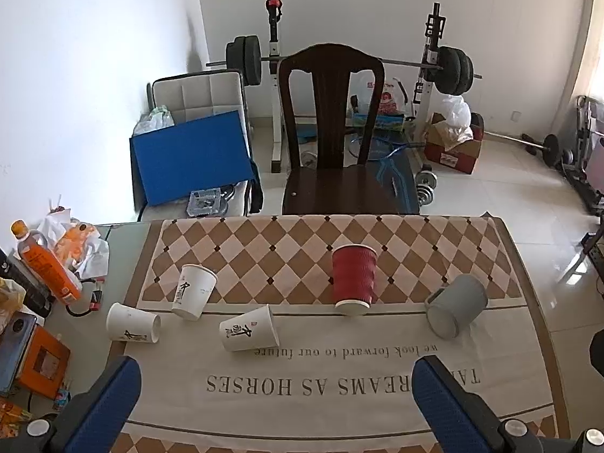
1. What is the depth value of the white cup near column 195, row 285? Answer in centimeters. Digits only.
59
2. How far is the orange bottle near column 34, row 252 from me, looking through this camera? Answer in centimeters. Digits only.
51
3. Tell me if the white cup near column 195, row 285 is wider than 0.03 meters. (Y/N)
Y
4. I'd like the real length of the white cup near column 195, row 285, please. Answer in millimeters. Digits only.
100
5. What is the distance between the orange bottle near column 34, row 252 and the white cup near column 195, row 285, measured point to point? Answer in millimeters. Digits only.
332
